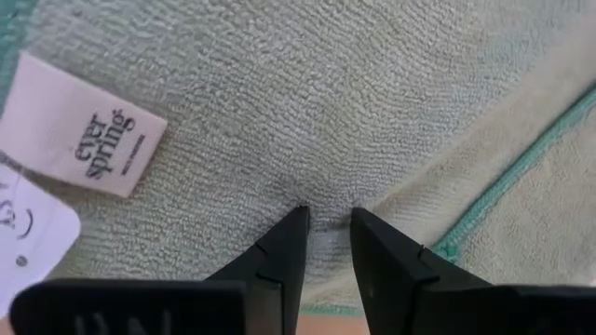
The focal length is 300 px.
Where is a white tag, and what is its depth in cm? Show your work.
Location: (82, 127)
Edge pixels: (51, 176), (95, 86)
Span in pixels = sqrt((95 - 51)^2 + (176 - 86)^2) = 100 px
Actual span: about 2.6 cm
Distance = focal length * actual span / span in pixels = 300 * 2.6 / 100 = 7.8 cm
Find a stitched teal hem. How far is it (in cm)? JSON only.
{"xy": [497, 190], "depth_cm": 13.6}
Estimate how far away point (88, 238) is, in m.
0.085
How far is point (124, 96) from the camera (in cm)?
7.6
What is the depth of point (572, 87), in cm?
12.7
